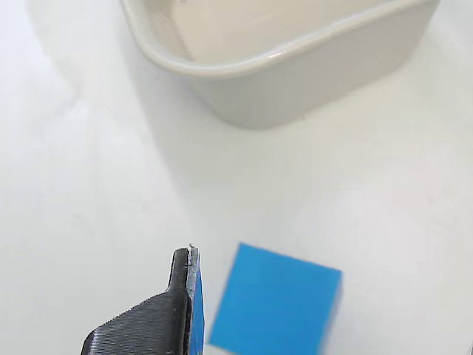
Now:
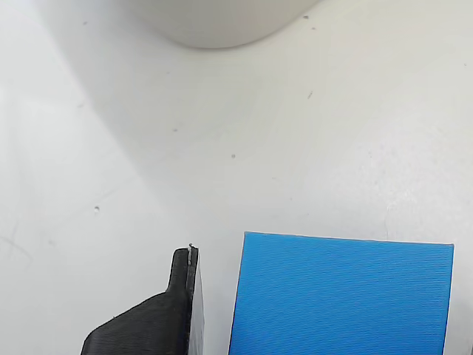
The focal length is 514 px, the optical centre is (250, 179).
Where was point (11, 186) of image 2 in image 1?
[105, 179]
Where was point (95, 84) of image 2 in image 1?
[176, 131]
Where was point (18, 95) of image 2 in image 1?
[120, 120]
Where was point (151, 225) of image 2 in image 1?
[194, 226]
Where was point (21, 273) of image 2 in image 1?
[101, 234]
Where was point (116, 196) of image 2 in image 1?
[177, 204]
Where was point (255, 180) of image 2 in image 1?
[259, 216]
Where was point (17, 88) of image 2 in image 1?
[119, 115]
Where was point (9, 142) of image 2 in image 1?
[108, 150]
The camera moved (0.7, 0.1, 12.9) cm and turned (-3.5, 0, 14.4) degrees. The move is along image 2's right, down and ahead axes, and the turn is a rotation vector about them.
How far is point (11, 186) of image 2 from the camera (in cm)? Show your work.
Same point in image 1: (105, 179)
Lens distortion: too large to triangulate
Estimated depth ~ 19.2 cm
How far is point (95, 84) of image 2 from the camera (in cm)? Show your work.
Same point in image 1: (176, 131)
Lens distortion: too large to triangulate
Estimated depth ~ 19.7 cm
